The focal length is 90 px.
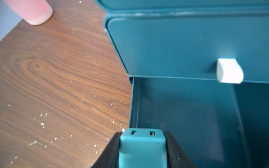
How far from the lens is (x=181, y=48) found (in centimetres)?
7.4

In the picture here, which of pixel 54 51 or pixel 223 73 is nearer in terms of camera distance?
pixel 223 73

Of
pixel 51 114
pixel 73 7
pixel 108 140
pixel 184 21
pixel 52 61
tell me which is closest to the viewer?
pixel 184 21

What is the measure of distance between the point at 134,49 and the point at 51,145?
22.8cm

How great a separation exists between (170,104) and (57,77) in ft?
0.87

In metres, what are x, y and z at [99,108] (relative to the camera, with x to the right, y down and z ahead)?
(-0.078, 0.046, 0.193)

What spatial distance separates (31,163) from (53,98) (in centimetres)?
11.0

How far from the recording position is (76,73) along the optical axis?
22.8 cm

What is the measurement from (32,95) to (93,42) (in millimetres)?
185

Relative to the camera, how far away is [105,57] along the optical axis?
238 millimetres

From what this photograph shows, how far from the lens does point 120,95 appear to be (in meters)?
0.20

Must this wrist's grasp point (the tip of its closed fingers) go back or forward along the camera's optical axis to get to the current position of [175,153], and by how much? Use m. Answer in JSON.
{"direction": "back", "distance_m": 0.029}

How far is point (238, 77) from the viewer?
7.1 cm

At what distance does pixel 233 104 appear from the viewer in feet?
0.57

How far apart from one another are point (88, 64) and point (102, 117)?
130mm

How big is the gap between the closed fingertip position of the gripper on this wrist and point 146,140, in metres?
0.02

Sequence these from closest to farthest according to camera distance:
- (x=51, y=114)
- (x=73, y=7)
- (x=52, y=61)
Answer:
(x=51, y=114), (x=52, y=61), (x=73, y=7)

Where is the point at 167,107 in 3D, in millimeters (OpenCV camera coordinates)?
(57, 42, 181)

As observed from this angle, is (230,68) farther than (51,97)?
No

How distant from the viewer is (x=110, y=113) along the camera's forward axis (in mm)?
187

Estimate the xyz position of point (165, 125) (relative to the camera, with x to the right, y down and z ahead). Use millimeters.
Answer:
(50, 70, 170)

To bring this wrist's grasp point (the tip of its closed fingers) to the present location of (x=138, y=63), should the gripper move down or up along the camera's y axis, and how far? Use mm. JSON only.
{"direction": "up", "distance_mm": 70}

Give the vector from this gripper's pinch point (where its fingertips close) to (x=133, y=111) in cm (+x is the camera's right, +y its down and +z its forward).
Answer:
(-1.2, -1.0, 5.9)

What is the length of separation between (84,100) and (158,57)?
0.19 m

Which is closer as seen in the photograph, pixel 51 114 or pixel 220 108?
pixel 220 108

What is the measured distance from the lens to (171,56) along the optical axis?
0.08 meters

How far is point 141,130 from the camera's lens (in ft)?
0.29
